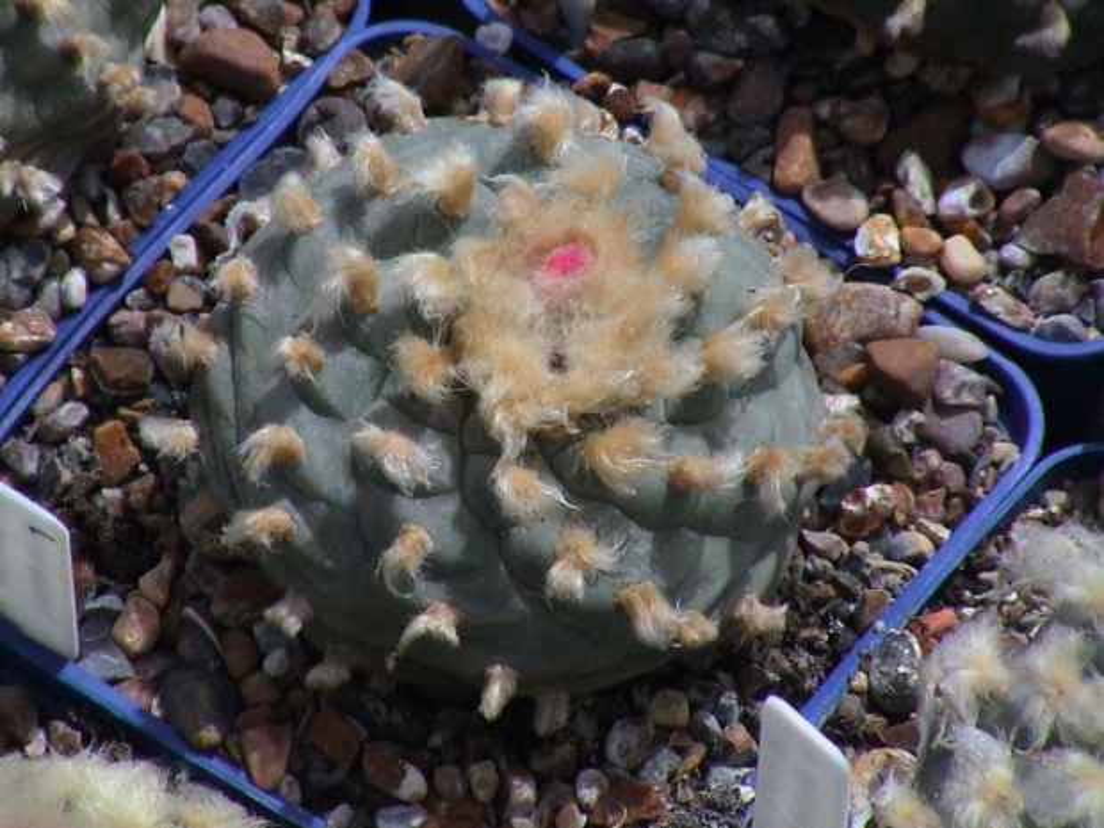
**Let me check the distance from the white pebble at 953,342 to the cactus crown at 513,401. Measure in inches.**
3.6 in

**Let me check the distance from the spot at pixel 996,403 to the white woolly areole at 397,456. Measure in inches.**
4.1 in

**Let me check the distance from the pebble at 862,316 to the spot at pixel 6,552. Measure in inches.**
4.7 in

**Let me check the distance from the spot at pixel 161,558 to the spot at pixel 1055,508. Measure in inches.**
4.6 in

**Quick one: depth of the pebble at 862,316 (inches)?**
13.3 in

**Looking at this photo, what's the depth of the white pebble at 953,342 (inches)?**
13.3 in

